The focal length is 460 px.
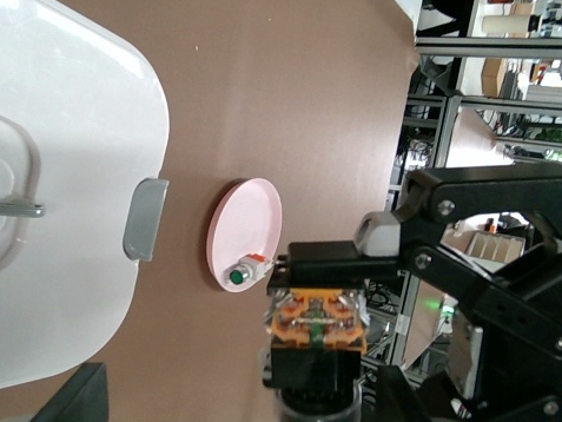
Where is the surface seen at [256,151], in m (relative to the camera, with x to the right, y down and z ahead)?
(-0.039, -0.093, 0.719)

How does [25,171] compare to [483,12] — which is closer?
[25,171]

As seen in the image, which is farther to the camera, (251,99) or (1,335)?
(251,99)

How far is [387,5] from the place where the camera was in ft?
3.40

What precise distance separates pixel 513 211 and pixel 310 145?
70.1 centimetres

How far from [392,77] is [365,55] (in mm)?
187

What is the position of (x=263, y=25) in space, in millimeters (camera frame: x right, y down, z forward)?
(-26, -272, 671)

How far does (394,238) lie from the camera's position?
17.6 cm

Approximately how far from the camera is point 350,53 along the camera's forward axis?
3.050 feet

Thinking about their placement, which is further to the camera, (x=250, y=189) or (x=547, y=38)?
(x=547, y=38)

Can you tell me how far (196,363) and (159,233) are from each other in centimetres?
24.1

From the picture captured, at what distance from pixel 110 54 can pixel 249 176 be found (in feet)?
1.41

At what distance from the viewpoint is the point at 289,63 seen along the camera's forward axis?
2.462ft

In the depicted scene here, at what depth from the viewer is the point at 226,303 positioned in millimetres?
737

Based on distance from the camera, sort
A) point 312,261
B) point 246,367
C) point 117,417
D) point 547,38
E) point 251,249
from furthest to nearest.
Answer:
point 547,38, point 246,367, point 251,249, point 117,417, point 312,261

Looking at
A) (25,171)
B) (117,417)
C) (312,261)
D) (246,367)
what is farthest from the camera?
(246,367)

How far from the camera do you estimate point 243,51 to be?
25.34 inches

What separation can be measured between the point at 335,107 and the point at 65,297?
0.72 metres

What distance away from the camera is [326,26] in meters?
0.83

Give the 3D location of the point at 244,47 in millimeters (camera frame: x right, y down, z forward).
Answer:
(-52, -230, 645)

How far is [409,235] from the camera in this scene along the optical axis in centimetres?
17.9

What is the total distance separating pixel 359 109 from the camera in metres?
1.03

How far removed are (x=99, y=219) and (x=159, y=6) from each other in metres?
0.30
